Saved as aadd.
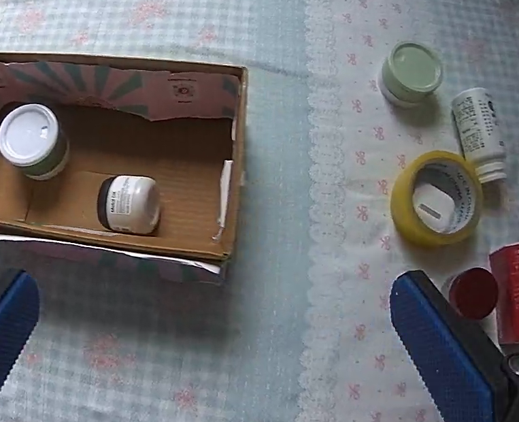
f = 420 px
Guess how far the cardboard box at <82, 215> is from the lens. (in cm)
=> 40.6 centimetres
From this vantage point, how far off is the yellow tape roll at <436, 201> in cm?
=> 41.3 centimetres
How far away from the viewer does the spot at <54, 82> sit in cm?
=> 38.1 centimetres
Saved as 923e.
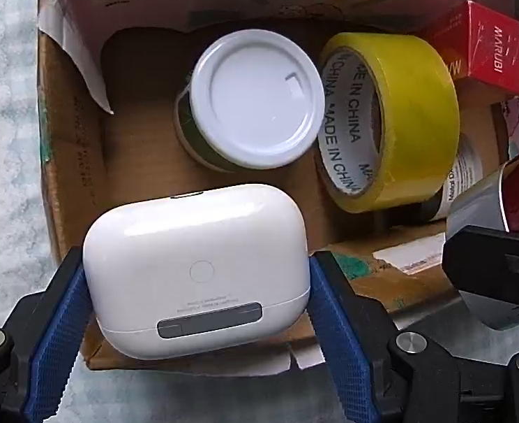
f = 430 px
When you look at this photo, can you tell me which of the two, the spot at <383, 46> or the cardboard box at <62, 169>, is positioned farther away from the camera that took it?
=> The spot at <383, 46>
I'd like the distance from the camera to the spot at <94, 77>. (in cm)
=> 18.7 centimetres
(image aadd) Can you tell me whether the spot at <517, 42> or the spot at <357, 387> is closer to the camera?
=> The spot at <357, 387>
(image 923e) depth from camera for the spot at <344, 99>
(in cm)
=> 24.3 centimetres
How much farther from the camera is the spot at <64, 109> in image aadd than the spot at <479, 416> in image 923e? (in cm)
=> 35.7 centimetres
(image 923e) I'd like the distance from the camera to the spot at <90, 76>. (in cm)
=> 17.7 centimetres
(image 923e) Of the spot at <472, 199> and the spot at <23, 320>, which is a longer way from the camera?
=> The spot at <472, 199>
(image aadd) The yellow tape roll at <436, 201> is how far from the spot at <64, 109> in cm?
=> 42.3 centimetres
